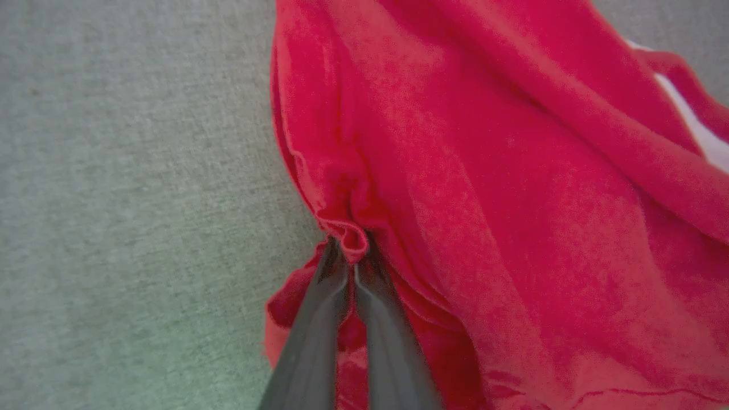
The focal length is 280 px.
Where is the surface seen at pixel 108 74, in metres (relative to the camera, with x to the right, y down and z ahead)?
(-0.078, -0.039, 0.084)

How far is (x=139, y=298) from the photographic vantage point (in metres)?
0.08

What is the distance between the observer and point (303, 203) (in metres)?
0.09

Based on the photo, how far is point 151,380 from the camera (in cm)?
8.4

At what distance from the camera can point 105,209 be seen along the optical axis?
8.3cm

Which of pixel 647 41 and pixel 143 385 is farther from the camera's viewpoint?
pixel 647 41

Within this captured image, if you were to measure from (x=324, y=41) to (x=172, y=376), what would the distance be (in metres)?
0.12

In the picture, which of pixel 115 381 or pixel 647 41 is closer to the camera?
pixel 115 381

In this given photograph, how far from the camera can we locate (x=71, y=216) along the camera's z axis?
0.08m

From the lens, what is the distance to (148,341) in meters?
0.08

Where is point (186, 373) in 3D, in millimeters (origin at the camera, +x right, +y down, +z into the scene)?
(-54, 54, 86)

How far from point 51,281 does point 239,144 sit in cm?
6.8

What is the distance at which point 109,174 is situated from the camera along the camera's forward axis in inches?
3.27

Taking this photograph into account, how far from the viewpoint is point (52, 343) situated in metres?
0.08

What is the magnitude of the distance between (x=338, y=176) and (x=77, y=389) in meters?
0.10

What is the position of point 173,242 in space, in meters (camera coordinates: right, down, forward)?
(-0.057, 0.013, 0.086)

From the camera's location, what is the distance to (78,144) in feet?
0.27

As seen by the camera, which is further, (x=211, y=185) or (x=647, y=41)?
(x=647, y=41)

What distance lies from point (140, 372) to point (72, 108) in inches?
3.27

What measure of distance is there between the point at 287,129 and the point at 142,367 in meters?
0.09
